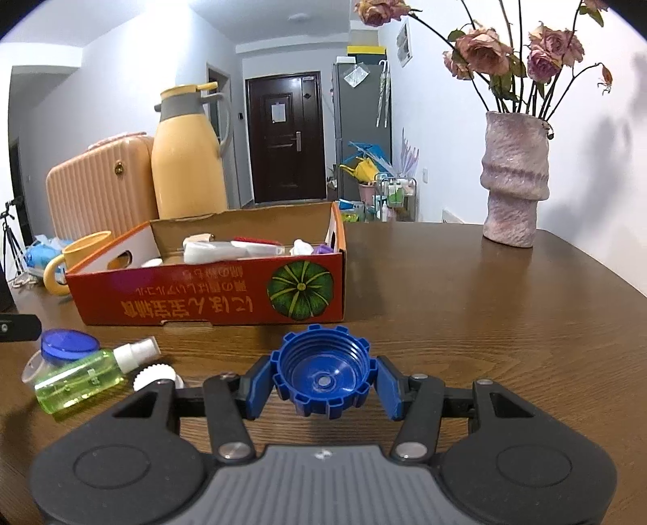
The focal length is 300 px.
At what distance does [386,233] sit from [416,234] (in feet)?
0.178

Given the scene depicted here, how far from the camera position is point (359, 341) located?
143mm

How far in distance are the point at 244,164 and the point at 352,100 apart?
7.395 ft

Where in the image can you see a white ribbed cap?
(156, 376)

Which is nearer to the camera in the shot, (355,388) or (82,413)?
(355,388)

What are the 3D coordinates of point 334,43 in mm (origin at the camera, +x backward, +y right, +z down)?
(-3356, 144, -3722)

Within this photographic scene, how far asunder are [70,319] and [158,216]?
280mm

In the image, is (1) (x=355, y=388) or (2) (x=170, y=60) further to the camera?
(2) (x=170, y=60)

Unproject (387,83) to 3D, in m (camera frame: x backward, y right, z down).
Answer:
(-2.355, 0.608, -2.015)

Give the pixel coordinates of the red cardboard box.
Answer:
[202,303]

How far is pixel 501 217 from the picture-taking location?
459 mm

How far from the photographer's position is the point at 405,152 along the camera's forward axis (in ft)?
7.030

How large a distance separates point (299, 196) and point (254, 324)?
4569mm

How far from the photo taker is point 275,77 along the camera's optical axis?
371.6 cm

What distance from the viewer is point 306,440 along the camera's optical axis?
6.66 inches

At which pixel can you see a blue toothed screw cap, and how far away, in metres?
(322, 378), 0.137 metres

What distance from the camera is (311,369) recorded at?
14.1 centimetres

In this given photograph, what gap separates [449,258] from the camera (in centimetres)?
41.6

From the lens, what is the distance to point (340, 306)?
0.896ft

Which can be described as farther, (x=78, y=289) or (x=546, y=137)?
(x=546, y=137)
